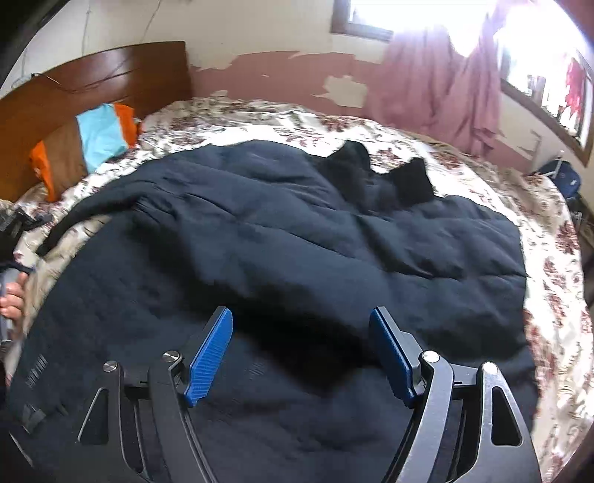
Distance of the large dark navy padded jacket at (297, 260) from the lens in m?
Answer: ~0.187m
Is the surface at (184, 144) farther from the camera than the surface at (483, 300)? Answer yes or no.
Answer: yes
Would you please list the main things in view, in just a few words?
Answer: Navy jacket, floral bedspread, wooden headboard, colourful cushion, pink curtain, window
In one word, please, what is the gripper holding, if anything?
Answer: Nothing
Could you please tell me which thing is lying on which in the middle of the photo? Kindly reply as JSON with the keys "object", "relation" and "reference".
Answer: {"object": "dark navy jacket", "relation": "on", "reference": "floral bedspread"}
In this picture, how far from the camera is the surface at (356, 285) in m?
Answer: ~0.177m
